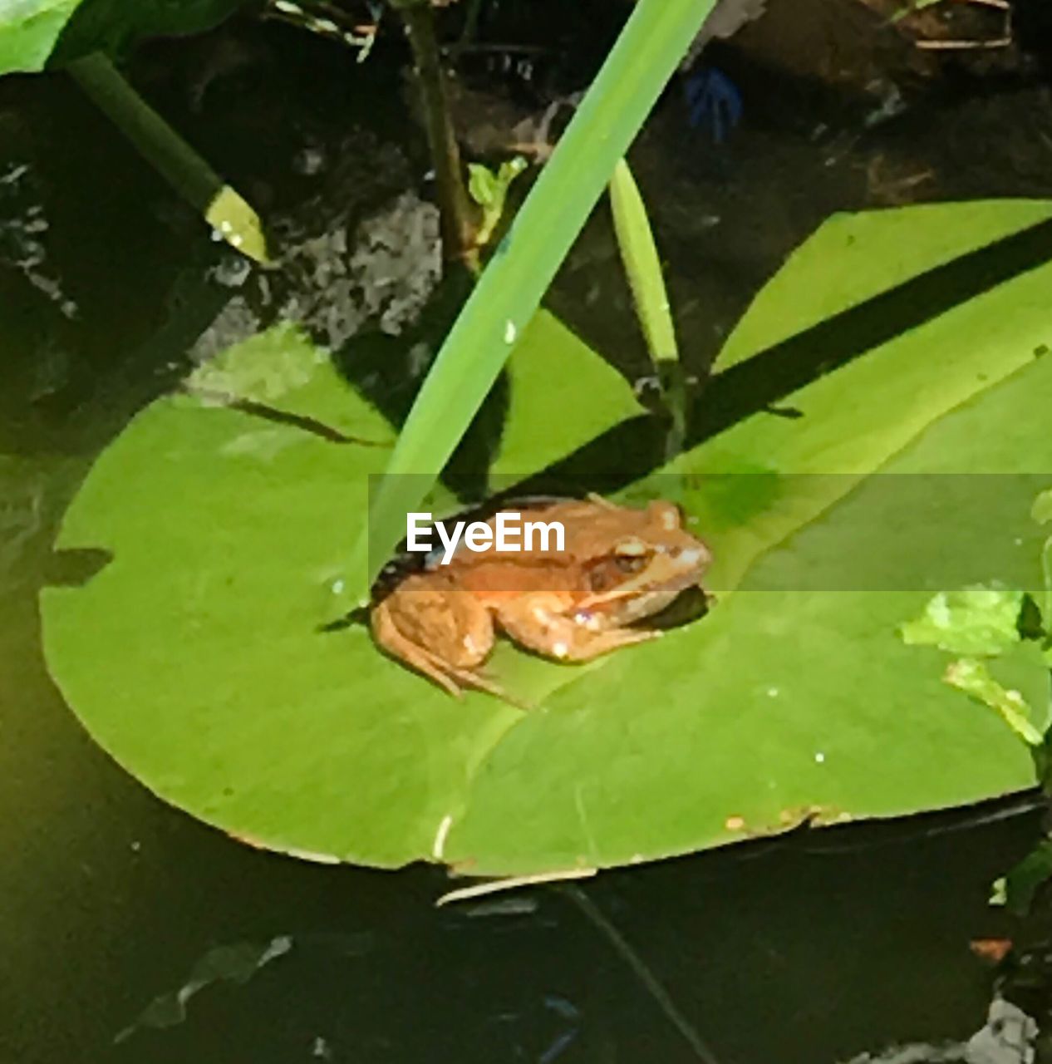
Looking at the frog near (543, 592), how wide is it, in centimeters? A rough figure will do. 3 cm
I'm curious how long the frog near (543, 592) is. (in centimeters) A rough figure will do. 6 cm
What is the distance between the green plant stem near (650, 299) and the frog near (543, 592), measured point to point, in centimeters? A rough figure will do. 6 cm
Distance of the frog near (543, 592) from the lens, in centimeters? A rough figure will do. 43 cm
